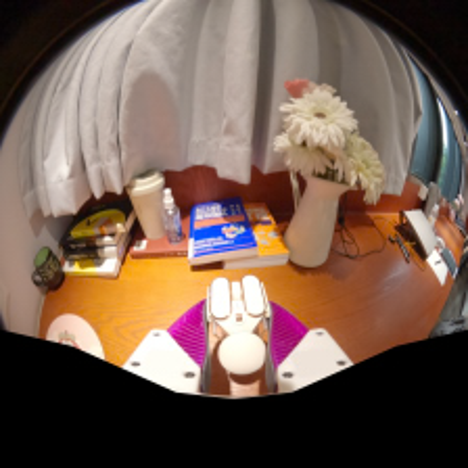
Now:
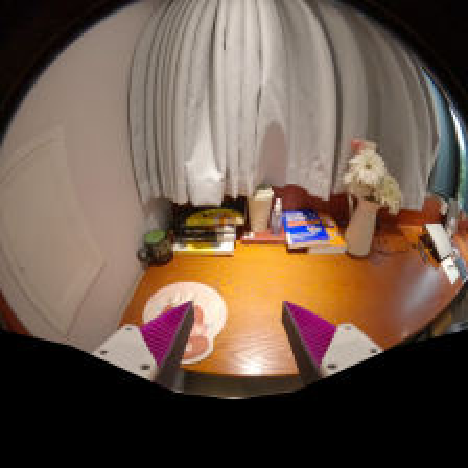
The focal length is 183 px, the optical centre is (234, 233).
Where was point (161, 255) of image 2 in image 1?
[50, 279]
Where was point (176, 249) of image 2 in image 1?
[66, 269]
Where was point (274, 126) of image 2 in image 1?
[148, 78]
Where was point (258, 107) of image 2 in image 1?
[126, 62]
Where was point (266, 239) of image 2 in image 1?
[161, 250]
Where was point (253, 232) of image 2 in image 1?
[146, 241]
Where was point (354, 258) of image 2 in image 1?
[302, 270]
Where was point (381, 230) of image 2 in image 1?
[344, 224]
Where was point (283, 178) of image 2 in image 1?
[180, 157]
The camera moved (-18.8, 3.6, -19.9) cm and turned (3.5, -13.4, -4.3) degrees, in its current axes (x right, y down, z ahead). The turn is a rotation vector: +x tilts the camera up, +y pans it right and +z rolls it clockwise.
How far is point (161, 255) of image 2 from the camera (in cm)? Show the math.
In image 1: (50, 279)
Lens distortion: too large to triangulate
Depth by eye ≈ 55.8 cm
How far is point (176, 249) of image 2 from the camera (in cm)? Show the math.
In image 1: (66, 269)
Lens distortion: too large to triangulate
Depth by eye ≈ 62.4 cm
